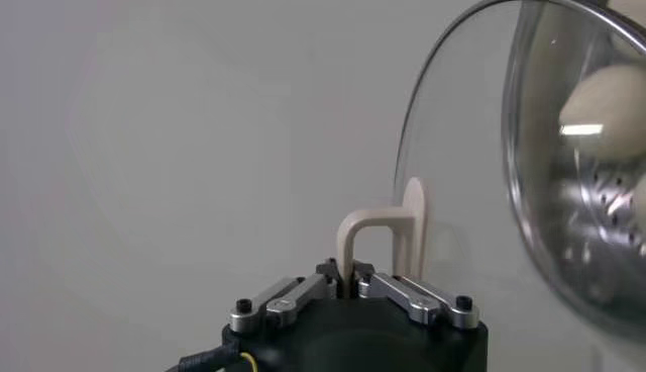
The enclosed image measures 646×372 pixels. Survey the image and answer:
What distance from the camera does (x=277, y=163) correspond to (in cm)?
57.2

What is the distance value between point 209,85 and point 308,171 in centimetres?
23.6

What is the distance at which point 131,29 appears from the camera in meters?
0.608

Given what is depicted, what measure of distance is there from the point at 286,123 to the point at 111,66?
362 millimetres

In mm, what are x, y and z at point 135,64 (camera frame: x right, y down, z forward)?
(-354, -232, 611)

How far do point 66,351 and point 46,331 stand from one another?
0.060 m

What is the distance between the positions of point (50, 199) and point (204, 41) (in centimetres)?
44.9

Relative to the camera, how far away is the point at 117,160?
631mm

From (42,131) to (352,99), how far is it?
622 mm

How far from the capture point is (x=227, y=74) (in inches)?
22.77

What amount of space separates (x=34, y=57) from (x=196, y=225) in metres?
0.469

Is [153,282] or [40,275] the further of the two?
[40,275]

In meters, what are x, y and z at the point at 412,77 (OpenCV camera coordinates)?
(0.136, -0.176, 0.523)

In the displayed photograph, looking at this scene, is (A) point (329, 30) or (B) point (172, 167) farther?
(B) point (172, 167)

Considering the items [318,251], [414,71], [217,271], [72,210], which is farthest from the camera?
[72,210]

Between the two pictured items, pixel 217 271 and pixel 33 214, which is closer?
pixel 217 271

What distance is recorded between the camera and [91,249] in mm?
652

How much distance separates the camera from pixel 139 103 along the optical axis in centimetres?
61.5

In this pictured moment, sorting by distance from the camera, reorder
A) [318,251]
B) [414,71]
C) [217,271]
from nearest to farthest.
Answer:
[414,71] < [318,251] < [217,271]

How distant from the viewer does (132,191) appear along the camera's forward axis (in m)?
0.630

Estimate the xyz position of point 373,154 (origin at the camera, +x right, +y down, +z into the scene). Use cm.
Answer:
(7.8, -5.7, 54.1)

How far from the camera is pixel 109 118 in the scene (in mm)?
627

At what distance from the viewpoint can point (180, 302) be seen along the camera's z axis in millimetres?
625
